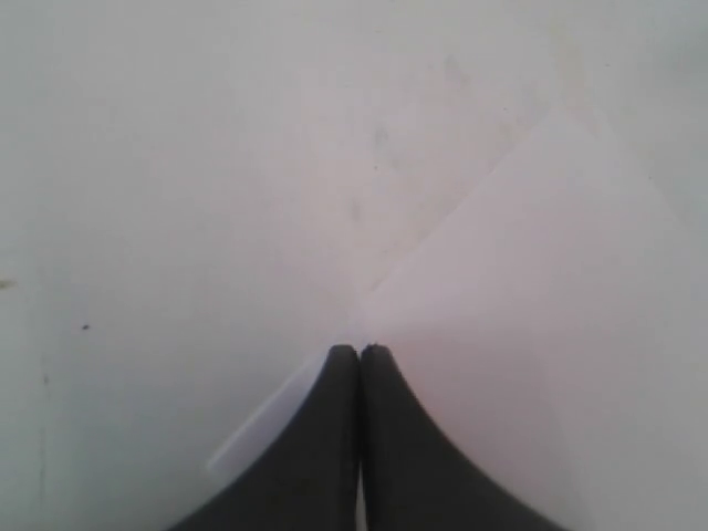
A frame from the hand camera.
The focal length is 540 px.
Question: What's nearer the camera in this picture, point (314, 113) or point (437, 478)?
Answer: point (437, 478)

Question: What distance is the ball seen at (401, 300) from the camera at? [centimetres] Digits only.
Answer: Ball not visible

